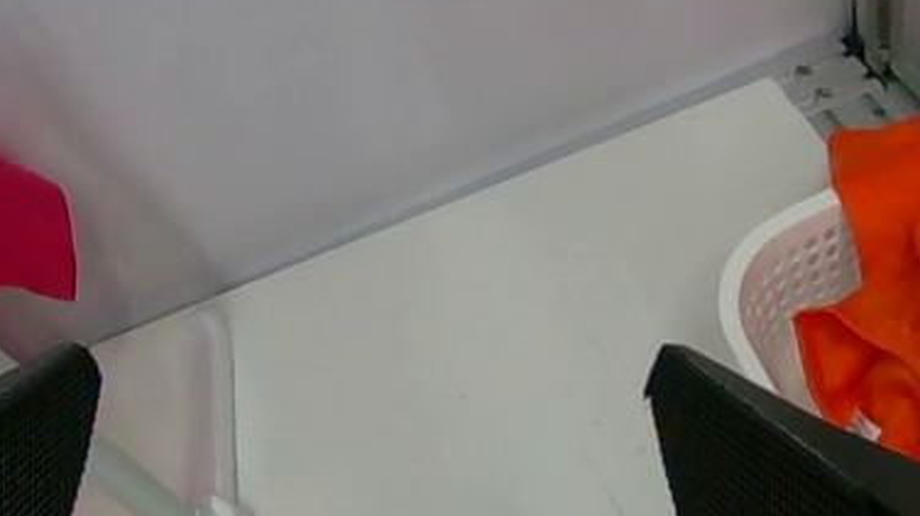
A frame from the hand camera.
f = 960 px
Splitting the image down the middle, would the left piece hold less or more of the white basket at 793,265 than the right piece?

less

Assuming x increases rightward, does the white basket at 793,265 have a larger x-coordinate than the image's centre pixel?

yes

